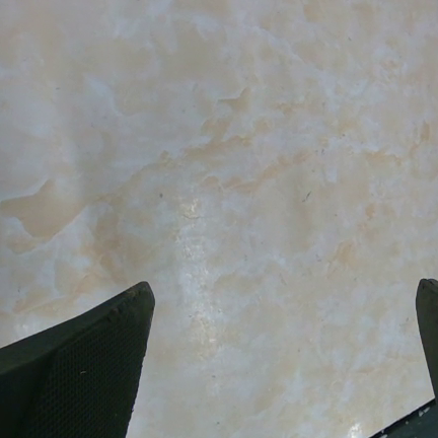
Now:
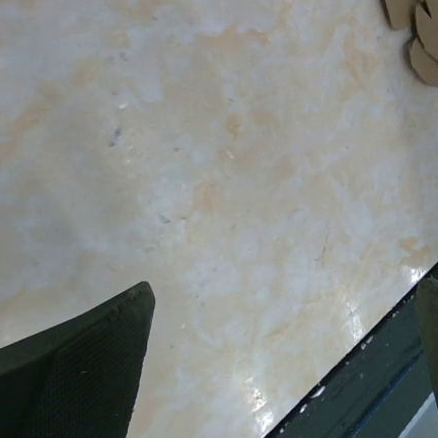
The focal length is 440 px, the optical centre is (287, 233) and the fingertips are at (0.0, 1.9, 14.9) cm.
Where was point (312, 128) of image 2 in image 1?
[416, 227]
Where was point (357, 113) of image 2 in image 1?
out of view
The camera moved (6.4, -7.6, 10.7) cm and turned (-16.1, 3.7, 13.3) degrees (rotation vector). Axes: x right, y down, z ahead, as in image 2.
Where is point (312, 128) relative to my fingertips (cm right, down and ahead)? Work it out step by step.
Match in image 1: (416, 227)
Lens distortion: small
With the camera's turn undone = (416, 227) rotated by (16.1, -3.7, -13.3) degrees = (372, 74)
Shift in x = 372 - 312 = 60 px
Pixels from centre = 372 - 287 = 85 px
Depth = (focal length * move right - pixels from centre * move ahead) / shift = (440 * 6.4 - 85 * 10.7) / 60 = (2816 - 909.5) / 60 = 1906.5 / 60 = 31.8 cm
Right of the camera = (x - centre x) * depth / focal length = (312 - 287) * 31.8 / 440 = 1.8 cm
Down from the camera = (y - centre y) * depth / focal length = (128 - 233) * 31.8 / 440 = -7.6 cm
From the fingertips = (right, down, depth) - fingertips = (1.8, -7.6, 31.8) - (0.0, 1.9, 14.9) = (1.8, -9.5, 16.9) cm
Would the fingertips close on that exact spot? no
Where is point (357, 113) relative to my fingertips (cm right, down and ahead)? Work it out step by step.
Match in image 1: out of view, so can't triangulate
Depth ~ 34.2 cm
Right of the camera = (x - centre x) * depth / focal length = (357 - 287) * 34.2 / 440 = 5.4 cm
Down from the camera = (y - centre y) * depth / focal length = (113 - 233) * 34.2 / 440 = -9.3 cm
From the fingertips = (right, down, depth) - fingertips = (5.4, -9.3, 34.2) - (0.0, 1.9, 14.9) = (5.4, -11.2, 19.3) cm
Would the fingertips close on that exact spot? no
